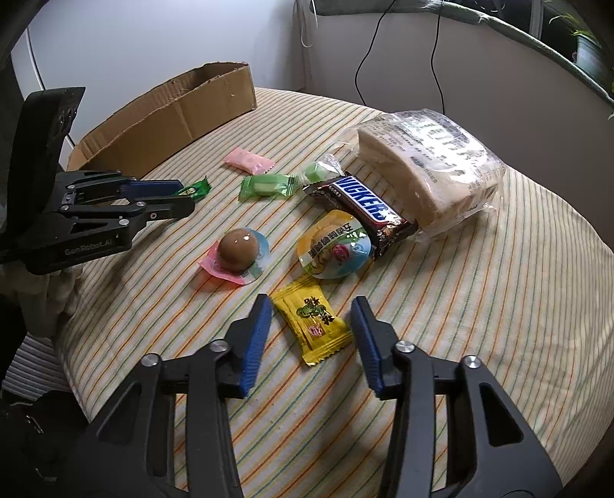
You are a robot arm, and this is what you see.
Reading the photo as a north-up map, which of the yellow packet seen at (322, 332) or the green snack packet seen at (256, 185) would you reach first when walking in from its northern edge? the green snack packet
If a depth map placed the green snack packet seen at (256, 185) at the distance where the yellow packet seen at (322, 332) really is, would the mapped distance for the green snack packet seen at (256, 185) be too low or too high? too low
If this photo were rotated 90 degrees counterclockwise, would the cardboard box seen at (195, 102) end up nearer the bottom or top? bottom
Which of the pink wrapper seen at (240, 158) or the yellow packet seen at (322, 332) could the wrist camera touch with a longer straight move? the pink wrapper
